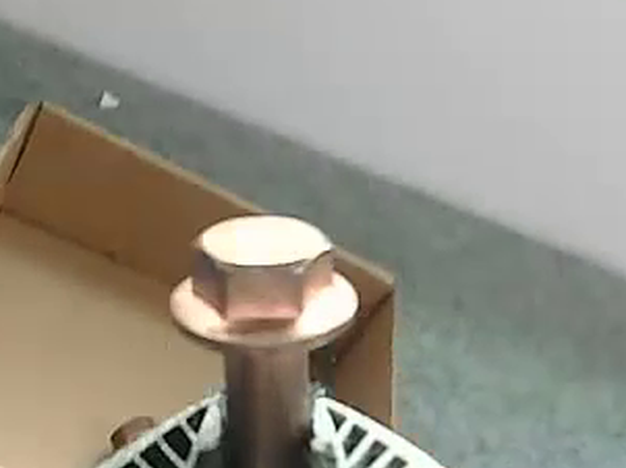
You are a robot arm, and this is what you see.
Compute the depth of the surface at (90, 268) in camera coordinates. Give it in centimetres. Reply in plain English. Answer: About 36.1 centimetres from the camera.
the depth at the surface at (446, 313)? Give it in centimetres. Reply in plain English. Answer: I'd say 46.6 centimetres.
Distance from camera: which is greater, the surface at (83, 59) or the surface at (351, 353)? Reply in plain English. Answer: The surface at (83, 59) is the more distant one.
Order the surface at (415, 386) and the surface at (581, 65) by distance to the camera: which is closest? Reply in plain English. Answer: It looks like the surface at (415, 386) is nearer.
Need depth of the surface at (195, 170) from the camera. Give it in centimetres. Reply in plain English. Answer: The depth is 44.6 centimetres.
